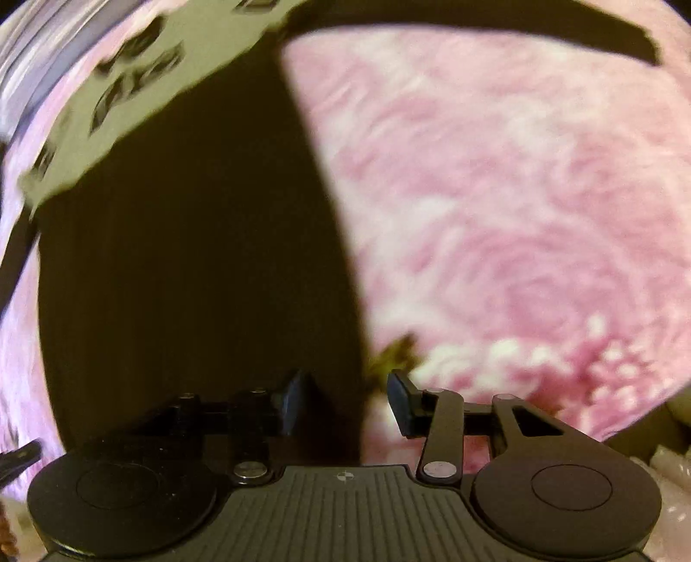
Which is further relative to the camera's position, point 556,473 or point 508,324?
point 508,324

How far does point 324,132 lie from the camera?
0.618 ft

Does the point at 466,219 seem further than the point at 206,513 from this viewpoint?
Yes

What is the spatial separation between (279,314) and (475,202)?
0.135m

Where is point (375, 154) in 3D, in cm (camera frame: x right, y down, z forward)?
(2.8, -9.1, 18.0)

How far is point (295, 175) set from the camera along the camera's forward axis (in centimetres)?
19.2

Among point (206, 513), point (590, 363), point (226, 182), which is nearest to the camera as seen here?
point (206, 513)

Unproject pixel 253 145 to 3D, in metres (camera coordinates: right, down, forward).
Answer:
(-0.055, -0.110, 0.201)

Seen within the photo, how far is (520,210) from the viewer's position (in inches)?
6.19

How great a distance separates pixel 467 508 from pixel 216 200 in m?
0.220

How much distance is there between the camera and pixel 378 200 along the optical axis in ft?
0.589

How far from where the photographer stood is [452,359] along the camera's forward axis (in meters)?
0.167

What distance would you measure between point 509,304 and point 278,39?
10.76 inches

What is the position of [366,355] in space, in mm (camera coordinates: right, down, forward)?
(21, 31, 178)

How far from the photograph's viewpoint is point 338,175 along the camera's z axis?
185 millimetres

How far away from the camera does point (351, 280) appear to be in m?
0.182

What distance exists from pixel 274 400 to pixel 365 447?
0.338 feet

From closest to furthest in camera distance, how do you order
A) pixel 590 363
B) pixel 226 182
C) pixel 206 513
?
pixel 206 513 → pixel 590 363 → pixel 226 182

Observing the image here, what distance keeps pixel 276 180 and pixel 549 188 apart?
0.177 meters

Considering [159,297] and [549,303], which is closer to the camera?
[549,303]

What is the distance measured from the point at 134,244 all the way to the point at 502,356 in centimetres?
27.8

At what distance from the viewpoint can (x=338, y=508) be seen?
4.7 centimetres

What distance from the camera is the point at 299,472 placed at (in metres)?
0.057
